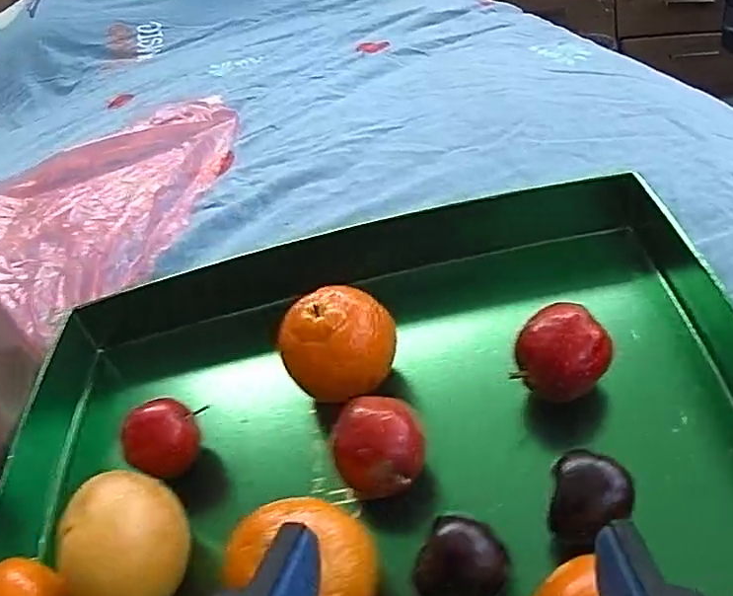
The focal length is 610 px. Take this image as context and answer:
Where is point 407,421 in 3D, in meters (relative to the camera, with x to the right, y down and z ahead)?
(0.013, 0.040, 0.193)

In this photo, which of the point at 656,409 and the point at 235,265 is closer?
the point at 656,409

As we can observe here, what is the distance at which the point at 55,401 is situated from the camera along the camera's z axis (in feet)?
0.878

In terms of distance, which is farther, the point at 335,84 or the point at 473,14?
the point at 473,14

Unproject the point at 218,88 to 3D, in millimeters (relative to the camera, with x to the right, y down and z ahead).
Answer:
(-179, -249, 676)

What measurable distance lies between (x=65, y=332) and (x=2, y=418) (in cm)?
6.5

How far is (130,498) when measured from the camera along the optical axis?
17.5cm

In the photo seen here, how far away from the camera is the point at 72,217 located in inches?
17.69

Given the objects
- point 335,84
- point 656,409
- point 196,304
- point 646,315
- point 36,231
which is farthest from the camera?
point 335,84

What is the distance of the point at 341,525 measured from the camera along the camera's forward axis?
16.2cm

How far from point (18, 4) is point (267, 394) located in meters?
1.358

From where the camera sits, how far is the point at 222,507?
214mm

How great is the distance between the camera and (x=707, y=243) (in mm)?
250

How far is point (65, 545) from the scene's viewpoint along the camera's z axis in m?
0.171

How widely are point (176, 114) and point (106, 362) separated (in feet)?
1.246

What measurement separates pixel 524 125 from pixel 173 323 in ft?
0.856

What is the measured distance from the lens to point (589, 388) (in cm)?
20.0

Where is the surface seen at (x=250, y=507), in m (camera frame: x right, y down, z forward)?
(-0.044, 0.075, 0.211)

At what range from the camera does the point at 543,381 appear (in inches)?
7.84

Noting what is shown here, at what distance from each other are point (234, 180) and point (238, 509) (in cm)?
27.6

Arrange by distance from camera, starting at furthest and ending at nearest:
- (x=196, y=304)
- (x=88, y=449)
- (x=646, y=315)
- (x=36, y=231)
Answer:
(x=36, y=231), (x=196, y=304), (x=88, y=449), (x=646, y=315)

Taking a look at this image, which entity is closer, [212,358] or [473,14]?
[212,358]

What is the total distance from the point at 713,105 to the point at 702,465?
13.83 inches
